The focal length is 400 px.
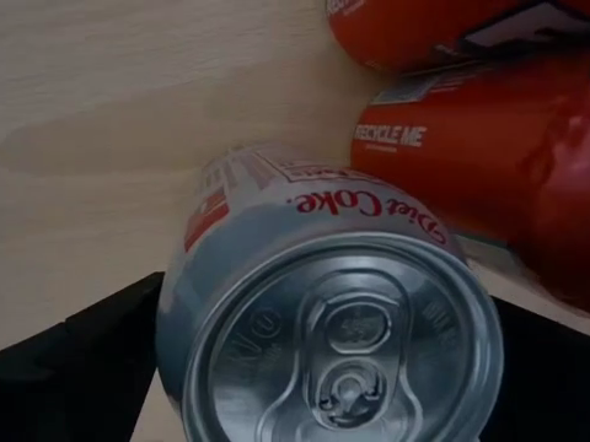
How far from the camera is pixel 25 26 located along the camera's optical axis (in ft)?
0.464

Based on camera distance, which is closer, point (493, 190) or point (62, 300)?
point (493, 190)

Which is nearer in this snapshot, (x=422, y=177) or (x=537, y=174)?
(x=537, y=174)

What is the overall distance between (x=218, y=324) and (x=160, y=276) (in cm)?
4.5

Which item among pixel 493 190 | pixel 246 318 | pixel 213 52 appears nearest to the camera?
pixel 246 318

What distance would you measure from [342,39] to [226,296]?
13.1cm

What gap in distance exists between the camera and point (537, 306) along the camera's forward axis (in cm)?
29.0

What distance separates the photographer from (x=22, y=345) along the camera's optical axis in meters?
0.061

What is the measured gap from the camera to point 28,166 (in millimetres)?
153

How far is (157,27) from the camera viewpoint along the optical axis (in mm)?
153

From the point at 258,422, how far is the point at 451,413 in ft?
0.117

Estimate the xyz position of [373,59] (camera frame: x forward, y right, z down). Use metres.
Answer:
(0.156, 0.030, -0.062)

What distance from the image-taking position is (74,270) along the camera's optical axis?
0.550ft

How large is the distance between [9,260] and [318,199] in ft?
0.508

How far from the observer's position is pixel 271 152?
0.469ft

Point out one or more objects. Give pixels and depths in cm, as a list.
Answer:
- silver Diet Coke can (330, 319): 6.8 cm

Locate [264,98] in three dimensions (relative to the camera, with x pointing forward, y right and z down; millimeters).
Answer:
(170, -13, -52)

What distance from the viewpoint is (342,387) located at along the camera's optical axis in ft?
0.234
